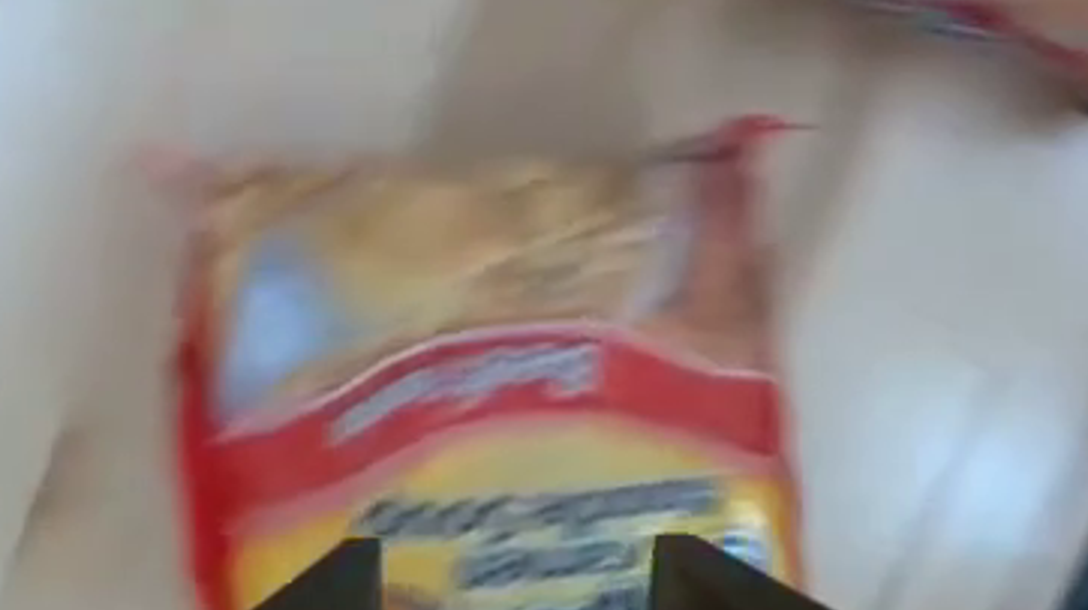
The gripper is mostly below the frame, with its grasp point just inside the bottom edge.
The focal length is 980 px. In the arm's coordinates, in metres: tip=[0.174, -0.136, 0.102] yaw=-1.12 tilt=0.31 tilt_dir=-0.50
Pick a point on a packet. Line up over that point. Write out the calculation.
Packet: pixel (479, 389)
Going straight down, the gripper lands at: (415, 468)
Error right in the picture ≈ 0.011 m
Error up in the picture ≈ 0.012 m
Picture right, in the arm's axes = (cos(yaw), sin(yaw)) = (cos(-1.12), sin(-1.12)) = (0.436, -0.900)
Picture up, in the arm's axes = (-sin(yaw), cos(yaw)) = (0.900, 0.436)
Move = error right × picture right + error up × picture up = 0.011 × (0.436, -0.900) + 0.012 × (0.900, 0.436) = (0.016, -0.005) m
Goal = tip + move = (0.174, -0.136) + (0.016, -0.005) = (0.190, -0.141) m
Length of the move = √(0.016² + (-0.005)²) = 0.017 m
Lined up before moving (within 0.02 m)? 0.017 < 0.02, so yes
